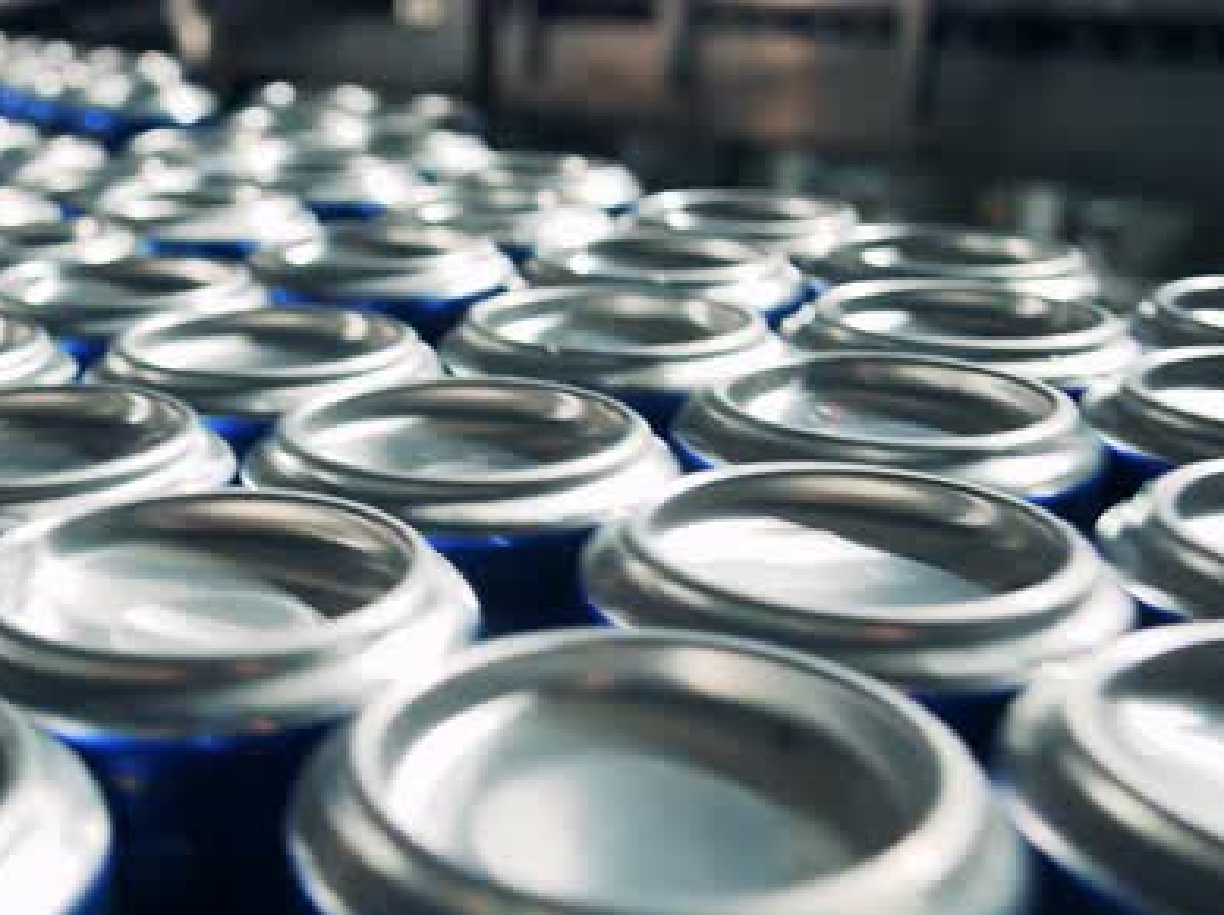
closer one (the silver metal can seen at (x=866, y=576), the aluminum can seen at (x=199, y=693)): The aluminum can.
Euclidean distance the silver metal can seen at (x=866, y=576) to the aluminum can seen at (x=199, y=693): 92 mm.
